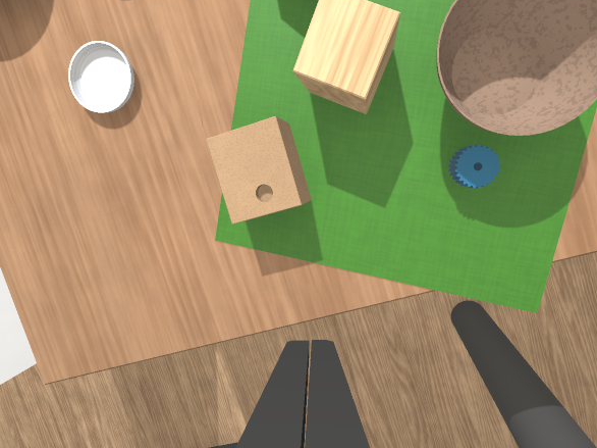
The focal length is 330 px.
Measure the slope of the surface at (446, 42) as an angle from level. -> 68 deg.
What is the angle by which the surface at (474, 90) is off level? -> 0 deg.
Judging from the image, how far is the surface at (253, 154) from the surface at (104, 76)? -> 16.1 cm.
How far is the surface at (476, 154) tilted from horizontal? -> 0 deg.
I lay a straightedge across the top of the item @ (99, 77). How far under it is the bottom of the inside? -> 0.7 cm.
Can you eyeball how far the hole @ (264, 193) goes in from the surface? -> 0.5 cm.
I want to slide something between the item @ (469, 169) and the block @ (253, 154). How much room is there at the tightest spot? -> 10.8 cm.
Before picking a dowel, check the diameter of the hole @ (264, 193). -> 1.3 cm.
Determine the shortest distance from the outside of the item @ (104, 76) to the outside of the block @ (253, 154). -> 9.0 cm.
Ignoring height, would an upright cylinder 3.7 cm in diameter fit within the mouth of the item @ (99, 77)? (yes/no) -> Yes.
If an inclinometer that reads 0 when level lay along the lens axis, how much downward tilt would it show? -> 74 deg.
